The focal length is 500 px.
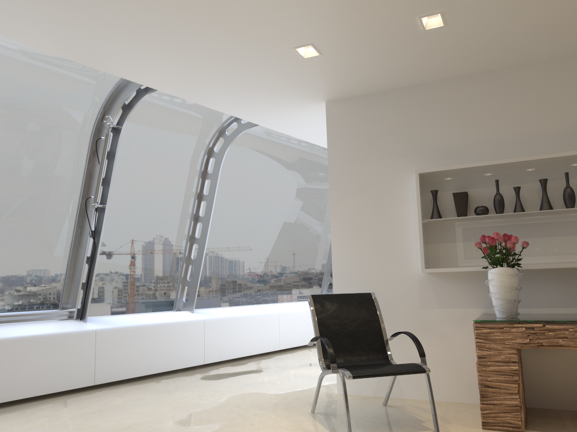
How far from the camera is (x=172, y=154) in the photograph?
6.32 meters

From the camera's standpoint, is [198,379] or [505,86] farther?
[198,379]

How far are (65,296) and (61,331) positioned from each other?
572 millimetres

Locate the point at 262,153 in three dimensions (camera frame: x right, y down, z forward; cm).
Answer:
(-39, -93, 744)

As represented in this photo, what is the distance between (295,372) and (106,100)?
12.3 ft

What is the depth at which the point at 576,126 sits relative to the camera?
4.14 metres

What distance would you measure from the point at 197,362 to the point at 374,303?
2.99 meters

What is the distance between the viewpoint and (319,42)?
3871 millimetres

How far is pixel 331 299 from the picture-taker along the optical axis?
4299 millimetres

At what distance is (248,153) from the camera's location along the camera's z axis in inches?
286

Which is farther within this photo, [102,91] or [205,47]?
[102,91]

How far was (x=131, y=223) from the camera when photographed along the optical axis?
6.06 metres

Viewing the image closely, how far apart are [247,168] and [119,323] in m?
2.89

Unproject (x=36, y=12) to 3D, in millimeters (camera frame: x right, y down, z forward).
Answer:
(-1684, -1364, 3337)

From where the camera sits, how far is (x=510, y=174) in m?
4.16

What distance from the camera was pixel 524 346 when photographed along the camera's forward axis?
3444 mm

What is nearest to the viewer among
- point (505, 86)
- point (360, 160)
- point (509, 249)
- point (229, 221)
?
point (509, 249)

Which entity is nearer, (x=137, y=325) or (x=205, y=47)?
(x=205, y=47)

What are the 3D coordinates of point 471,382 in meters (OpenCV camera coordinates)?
(1.56, 1.43, 4.27)

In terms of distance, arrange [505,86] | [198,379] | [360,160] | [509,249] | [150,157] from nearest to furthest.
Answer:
1. [509,249]
2. [505,86]
3. [360,160]
4. [198,379]
5. [150,157]

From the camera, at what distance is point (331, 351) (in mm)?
3585

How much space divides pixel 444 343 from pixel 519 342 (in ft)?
3.28

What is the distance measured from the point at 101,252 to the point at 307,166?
376 cm
